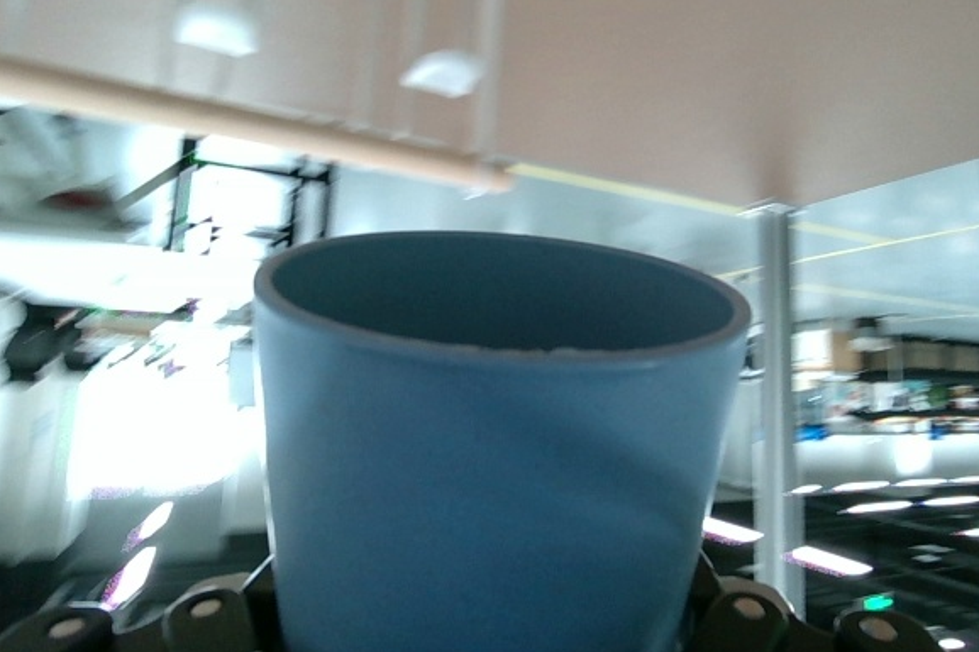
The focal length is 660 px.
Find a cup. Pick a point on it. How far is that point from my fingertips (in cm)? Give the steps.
Where the fingertips would meet: at (499, 524), depth ~ 16.4 cm
Cup: at (502, 458), depth ~ 7.3 cm
Forward = object depth - fingertip depth = 7.3 - 16.4 = -9.1 cm
Right of the fingertips ~ 0.6 cm
Down from the fingertips ~ -4.2 cm
Straight-line distance = sqrt(forward**2 + right**2 + down**2) = sqrt((-9.1)**2 + 0.6**2 + (-4.2)**2) = 10.0 cm
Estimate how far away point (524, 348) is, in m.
0.14
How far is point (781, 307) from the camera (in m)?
0.97
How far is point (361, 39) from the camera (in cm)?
49.1
